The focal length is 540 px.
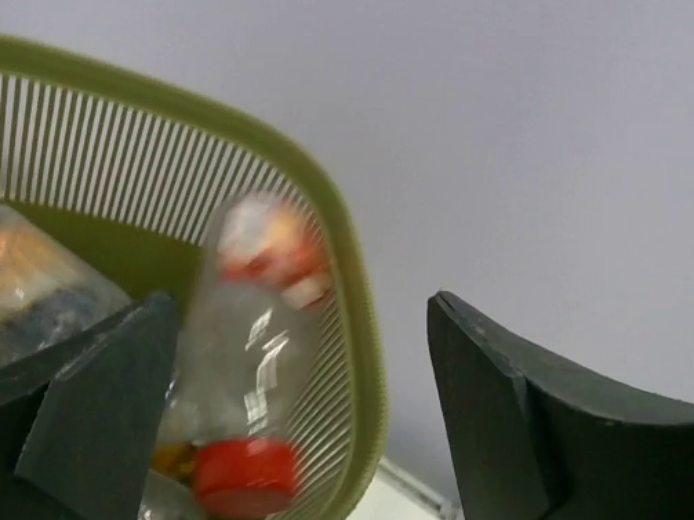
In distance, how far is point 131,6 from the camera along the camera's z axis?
1.426ft

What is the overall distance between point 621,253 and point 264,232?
25.4cm

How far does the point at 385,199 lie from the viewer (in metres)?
0.44

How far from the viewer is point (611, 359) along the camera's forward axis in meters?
0.43

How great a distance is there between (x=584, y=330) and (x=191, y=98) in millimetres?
337

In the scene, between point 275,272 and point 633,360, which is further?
point 633,360

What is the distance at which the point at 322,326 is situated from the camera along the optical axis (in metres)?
0.28

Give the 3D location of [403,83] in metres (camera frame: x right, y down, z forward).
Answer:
(0.040, -0.127, 0.386)

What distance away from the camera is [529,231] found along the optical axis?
1.331 ft

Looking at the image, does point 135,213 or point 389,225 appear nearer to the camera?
point 135,213

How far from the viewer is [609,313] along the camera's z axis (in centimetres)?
41.4

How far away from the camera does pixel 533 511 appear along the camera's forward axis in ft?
0.26

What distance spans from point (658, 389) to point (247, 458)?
1.121 ft

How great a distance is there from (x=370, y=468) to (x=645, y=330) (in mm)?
301

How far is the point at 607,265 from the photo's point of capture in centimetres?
39.5

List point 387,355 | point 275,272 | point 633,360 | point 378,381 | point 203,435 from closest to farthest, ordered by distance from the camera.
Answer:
point 378,381 < point 203,435 < point 275,272 < point 633,360 < point 387,355

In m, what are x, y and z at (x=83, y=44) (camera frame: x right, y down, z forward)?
(-0.240, -0.196, 0.472)

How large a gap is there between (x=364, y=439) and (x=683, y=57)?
285mm

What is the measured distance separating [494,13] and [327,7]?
11.6 cm

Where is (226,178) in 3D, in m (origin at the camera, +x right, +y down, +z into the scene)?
(-0.072, -0.049, 0.317)

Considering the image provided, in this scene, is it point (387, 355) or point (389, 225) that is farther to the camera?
point (387, 355)

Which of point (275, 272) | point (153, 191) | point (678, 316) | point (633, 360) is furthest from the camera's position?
point (633, 360)

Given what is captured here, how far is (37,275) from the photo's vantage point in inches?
11.06
